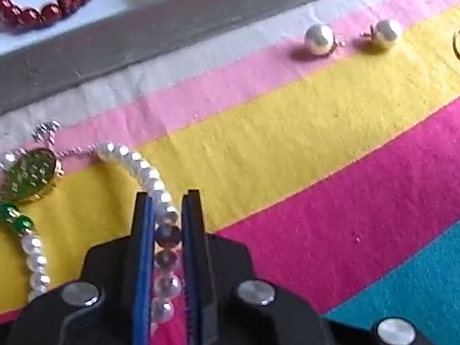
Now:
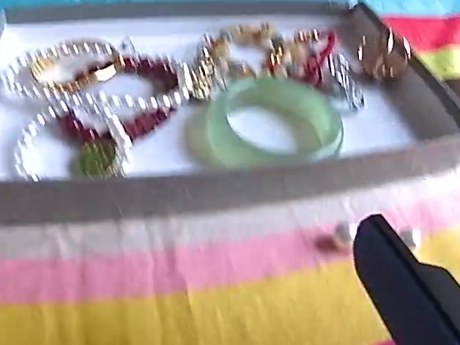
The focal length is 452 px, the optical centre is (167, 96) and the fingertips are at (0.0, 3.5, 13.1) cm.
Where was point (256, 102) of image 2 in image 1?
out of view
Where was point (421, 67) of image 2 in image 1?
out of view
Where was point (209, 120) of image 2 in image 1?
out of view
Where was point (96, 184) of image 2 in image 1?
[44, 48]
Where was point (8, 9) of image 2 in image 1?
out of view
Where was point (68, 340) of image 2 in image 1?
[55, 220]
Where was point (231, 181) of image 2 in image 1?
[183, 10]
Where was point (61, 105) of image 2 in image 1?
out of view
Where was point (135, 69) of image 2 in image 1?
out of view
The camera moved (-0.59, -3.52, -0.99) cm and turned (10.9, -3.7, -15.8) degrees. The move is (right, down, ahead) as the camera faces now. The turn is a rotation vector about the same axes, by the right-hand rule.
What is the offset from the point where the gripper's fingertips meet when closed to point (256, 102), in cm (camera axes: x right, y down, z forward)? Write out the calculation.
Same point in image 1: out of view, so can't triangulate
Depth: about 27.6 cm
Right of the camera = (x - centre x) * depth / focal length = (256 - 167) * 27.6 / 452 = 5.4 cm
Down from the camera = (y - centre y) * depth / focal length = (102 - 96) * 27.6 / 452 = 0.4 cm
From the fingertips = (right, down, depth) - fingertips = (5.4, 0.4, 27.6) - (0.0, 3.5, 13.1) = (5.4, -3.1, 14.5) cm
Between the fingers? no
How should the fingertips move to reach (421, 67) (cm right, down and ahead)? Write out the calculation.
Same point in image 1: out of view, so can't triangulate
Depth: about 28.0 cm
Right of the camera: about 17.7 cm
Down from the camera: about -2.0 cm
From the fingertips = (right, down, depth) - fingertips = (17.7, -2.0, 28.0) - (0.0, 3.5, 13.1) = (17.7, -5.5, 14.9) cm
Between the fingers? no
